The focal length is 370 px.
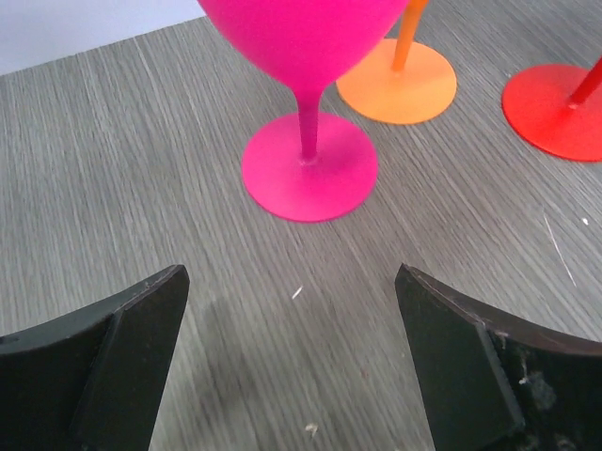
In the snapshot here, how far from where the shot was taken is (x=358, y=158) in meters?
0.203

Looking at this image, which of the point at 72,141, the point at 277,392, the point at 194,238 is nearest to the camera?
the point at 277,392

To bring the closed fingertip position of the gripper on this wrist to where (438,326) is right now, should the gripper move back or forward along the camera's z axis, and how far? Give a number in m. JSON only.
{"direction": "back", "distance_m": 0.042}

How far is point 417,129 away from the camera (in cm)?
21.4

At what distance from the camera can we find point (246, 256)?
0.182 metres

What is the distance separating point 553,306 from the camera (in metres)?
0.166

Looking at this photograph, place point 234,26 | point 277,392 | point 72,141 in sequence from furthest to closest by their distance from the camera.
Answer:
point 72,141, point 277,392, point 234,26

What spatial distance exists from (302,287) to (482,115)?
0.492ft

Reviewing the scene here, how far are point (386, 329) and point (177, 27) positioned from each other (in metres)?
0.250

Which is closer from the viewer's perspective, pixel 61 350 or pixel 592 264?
pixel 61 350

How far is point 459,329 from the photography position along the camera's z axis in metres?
0.093

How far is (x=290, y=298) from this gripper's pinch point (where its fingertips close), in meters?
0.027

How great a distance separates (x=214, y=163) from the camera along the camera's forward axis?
20.9 cm

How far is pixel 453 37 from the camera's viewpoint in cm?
24.9

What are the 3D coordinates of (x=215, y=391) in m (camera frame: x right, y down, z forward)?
(-0.034, 0.068, 0.155)

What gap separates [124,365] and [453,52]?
0.259 metres

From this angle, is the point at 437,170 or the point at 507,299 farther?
the point at 437,170

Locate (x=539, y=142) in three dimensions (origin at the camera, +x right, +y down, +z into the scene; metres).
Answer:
(0.136, -0.049, 0.205)

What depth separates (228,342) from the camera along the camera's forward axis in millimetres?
164

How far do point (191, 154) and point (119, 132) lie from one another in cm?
5.0

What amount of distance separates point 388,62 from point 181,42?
0.143m

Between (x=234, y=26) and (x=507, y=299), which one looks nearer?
(x=234, y=26)

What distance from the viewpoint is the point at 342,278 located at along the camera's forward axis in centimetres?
17.5

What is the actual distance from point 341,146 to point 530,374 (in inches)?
6.30

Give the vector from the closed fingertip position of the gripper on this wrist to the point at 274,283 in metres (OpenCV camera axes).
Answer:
(-0.008, 0.008, 0.026)

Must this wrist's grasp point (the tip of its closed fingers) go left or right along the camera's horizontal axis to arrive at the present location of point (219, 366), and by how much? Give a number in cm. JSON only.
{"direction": "left", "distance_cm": 3.1}

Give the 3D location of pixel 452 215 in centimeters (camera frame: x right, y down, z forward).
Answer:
(8.0, -0.7, 18.8)
